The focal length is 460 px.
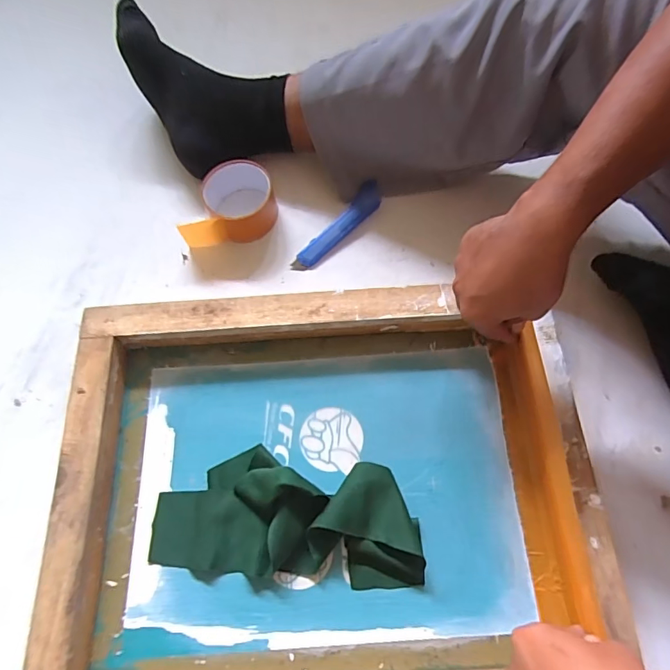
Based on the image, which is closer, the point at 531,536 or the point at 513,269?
the point at 513,269

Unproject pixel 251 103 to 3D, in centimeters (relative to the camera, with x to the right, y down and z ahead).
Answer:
(-10.3, -28.4, 56.6)

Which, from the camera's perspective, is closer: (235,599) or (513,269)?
(513,269)

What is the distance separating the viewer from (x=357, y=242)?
0.542 meters

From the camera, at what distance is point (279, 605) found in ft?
1.326

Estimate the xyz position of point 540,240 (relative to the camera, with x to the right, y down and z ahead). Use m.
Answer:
(0.156, -0.072, 0.350)

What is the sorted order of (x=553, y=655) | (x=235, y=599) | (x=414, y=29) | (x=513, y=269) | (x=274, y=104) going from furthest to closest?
1. (x=274, y=104)
2. (x=414, y=29)
3. (x=235, y=599)
4. (x=513, y=269)
5. (x=553, y=655)

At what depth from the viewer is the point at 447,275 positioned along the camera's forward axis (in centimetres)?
53.0

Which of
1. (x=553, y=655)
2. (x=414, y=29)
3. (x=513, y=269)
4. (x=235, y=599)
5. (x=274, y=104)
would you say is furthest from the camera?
(x=274, y=104)

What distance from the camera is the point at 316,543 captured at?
0.404 metres

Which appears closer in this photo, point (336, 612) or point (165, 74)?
point (336, 612)

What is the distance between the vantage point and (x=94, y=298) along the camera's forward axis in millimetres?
530

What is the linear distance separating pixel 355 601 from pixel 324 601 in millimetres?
27

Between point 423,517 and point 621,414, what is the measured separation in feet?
0.739

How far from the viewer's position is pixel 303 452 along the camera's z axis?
1.496 feet

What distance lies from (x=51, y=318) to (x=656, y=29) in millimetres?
604

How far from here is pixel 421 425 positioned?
46.1 centimetres

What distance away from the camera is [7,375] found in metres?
0.497

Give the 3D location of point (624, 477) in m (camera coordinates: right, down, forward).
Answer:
(0.275, 0.135, 0.438)

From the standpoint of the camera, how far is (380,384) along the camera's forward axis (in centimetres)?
47.8

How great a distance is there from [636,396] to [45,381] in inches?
24.20

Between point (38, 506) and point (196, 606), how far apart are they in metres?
0.182

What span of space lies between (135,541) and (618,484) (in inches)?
17.91
